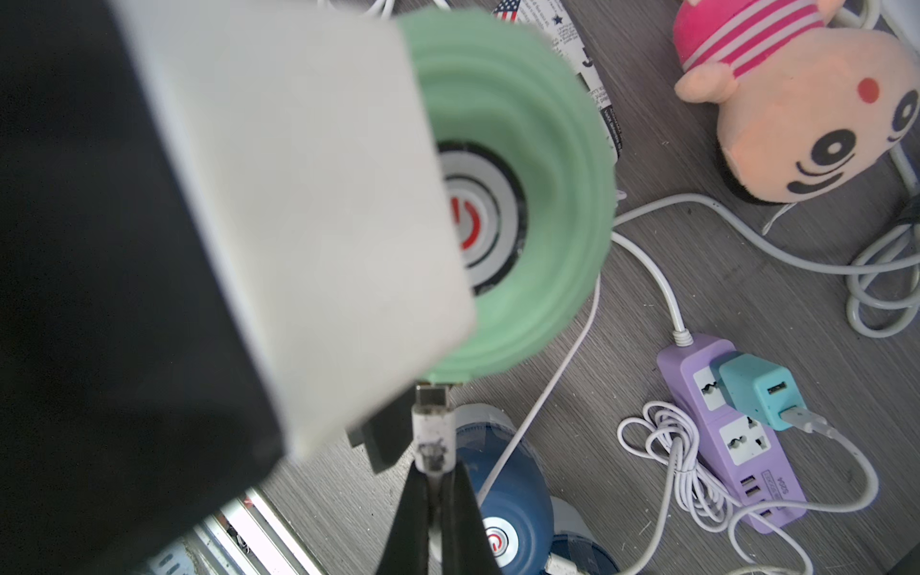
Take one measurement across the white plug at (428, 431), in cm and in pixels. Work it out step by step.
Actual size ≈ 1.0 cm
Opposite edges: (413, 432), (455, 431)
Size in pixels = √((455 − 413)² + (432 − 431)²) = 42 px
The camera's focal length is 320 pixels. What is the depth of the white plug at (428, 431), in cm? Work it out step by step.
Depth = focal length × actual size / size in pixels = 320 × 1.0 / 42 = 7.6 cm
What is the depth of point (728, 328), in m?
0.294
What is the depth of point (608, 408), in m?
0.300
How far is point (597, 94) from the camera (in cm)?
25.0
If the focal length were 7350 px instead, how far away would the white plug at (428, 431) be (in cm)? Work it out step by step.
Depth = focal length × actual size / size in pixels = 7350 × 1.0 / 42 = 175.0 cm
